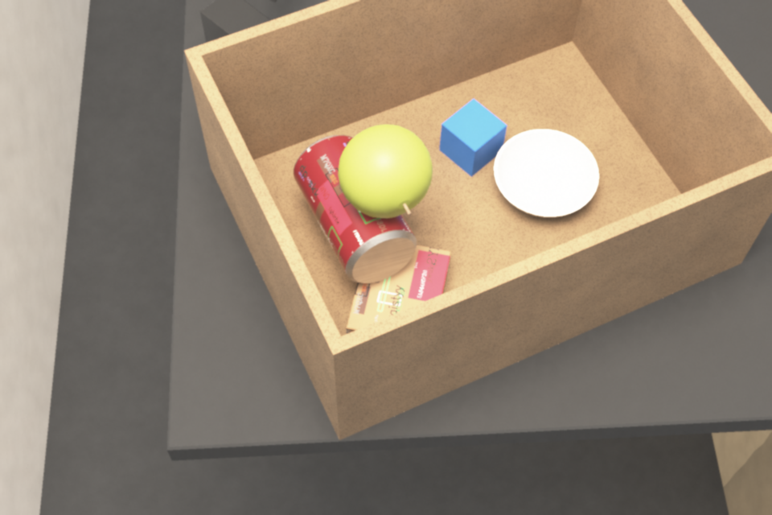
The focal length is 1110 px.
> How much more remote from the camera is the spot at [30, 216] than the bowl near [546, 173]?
The depth of the spot at [30, 216] exceeds that of the bowl near [546, 173] by 683 millimeters.
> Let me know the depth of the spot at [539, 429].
The camera is separated from the spot at [539, 429] by 927 millimeters.
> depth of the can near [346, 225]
Looking through the camera, the can near [346, 225] is about 918 millimeters away.
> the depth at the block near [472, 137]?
The distance between the camera and the block near [472, 137] comes out to 1017 millimeters.
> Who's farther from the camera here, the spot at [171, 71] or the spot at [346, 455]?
In terms of distance to the camera, between the spot at [171, 71] and the spot at [346, 455] the larger belongs to the spot at [171, 71].
